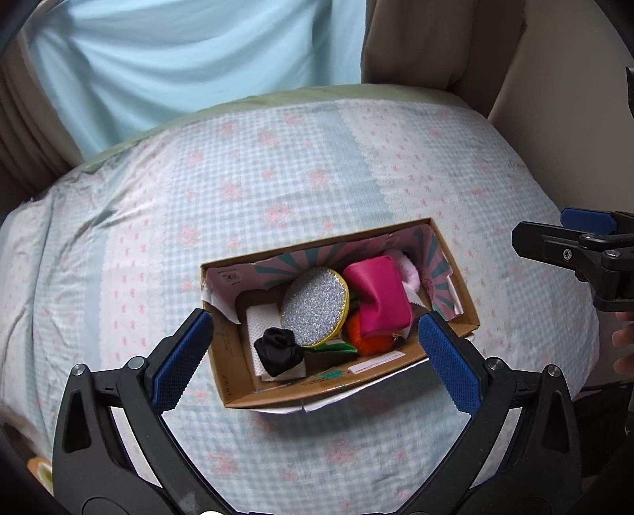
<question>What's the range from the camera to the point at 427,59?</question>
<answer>That's 58.2 centimeters.</answer>
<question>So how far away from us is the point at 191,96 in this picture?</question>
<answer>The camera is 72.7 centimeters from the point at 191,96.</answer>
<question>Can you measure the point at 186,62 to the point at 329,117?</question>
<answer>Somewhere around 59.4 centimeters.</answer>
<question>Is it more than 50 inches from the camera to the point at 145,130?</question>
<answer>Nope.</answer>
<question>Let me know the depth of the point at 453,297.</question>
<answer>Around 28.5 centimeters.</answer>
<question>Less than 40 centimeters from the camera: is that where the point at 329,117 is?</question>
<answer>Nope.</answer>
